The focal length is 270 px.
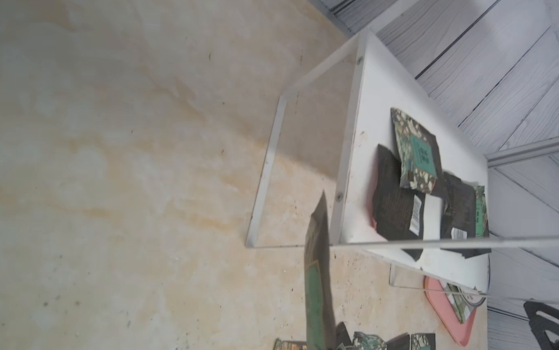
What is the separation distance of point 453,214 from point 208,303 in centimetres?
29.2

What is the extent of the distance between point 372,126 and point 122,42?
0.256 metres

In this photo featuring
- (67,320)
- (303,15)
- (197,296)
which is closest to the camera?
(67,320)

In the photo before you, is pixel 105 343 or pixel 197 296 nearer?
pixel 105 343

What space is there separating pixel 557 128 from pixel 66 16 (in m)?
0.972

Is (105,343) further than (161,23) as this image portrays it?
No

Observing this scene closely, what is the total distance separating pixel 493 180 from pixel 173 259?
91.6cm

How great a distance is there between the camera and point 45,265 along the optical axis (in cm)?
24.8

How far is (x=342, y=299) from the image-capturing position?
391mm

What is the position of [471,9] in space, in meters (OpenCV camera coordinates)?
(0.327, -0.264, 0.447)

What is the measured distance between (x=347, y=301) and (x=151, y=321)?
26.1cm

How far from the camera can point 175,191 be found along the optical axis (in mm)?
308

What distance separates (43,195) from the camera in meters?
0.257

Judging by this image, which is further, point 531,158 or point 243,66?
point 531,158

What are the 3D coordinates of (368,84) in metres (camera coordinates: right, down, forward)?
(0.084, -0.078, 0.253)

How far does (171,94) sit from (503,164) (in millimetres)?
917

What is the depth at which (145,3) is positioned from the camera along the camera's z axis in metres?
0.332

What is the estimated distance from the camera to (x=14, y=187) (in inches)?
9.87

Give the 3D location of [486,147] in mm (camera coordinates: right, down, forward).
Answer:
(638, -80, 763)

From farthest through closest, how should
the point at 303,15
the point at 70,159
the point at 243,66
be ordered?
the point at 303,15 > the point at 243,66 > the point at 70,159

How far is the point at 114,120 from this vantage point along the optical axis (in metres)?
0.294

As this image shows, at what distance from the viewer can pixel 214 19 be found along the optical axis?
371mm

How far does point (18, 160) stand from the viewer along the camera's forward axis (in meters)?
0.256
